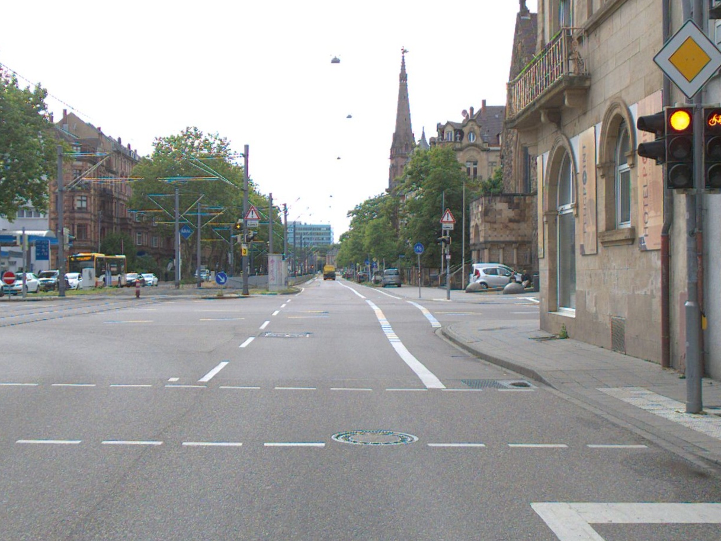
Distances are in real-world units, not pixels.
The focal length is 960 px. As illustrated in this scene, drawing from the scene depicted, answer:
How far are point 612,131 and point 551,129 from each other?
410 centimetres

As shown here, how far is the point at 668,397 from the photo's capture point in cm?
1124

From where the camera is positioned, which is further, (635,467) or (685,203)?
(685,203)

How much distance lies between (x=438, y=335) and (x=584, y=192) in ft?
21.3

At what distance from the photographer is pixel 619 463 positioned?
746cm

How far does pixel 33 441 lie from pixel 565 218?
15225 millimetres

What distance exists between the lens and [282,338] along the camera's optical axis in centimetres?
2171

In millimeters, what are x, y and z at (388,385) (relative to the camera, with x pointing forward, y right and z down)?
(12499, 363, 1429)

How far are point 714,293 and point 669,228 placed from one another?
125cm

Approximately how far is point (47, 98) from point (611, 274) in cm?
7106

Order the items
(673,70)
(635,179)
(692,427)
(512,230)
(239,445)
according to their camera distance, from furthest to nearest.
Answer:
(512,230)
(635,179)
(673,70)
(692,427)
(239,445)

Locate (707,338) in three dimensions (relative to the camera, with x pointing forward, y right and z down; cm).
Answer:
(1286, 464, 86)

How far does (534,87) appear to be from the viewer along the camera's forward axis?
20.4m

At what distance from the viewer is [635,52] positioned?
49.8 feet

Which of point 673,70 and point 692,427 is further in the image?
point 673,70

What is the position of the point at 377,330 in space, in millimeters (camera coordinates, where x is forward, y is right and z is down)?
(23985, 422, 1448)

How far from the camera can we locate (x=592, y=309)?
58.3ft

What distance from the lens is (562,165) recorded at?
819 inches

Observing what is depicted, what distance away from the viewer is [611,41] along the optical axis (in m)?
16.4

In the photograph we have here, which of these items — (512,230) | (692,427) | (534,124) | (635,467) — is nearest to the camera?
(635,467)

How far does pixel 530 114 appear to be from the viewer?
68.2 ft

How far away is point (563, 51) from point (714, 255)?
6375 mm

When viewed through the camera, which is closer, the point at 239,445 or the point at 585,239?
the point at 239,445
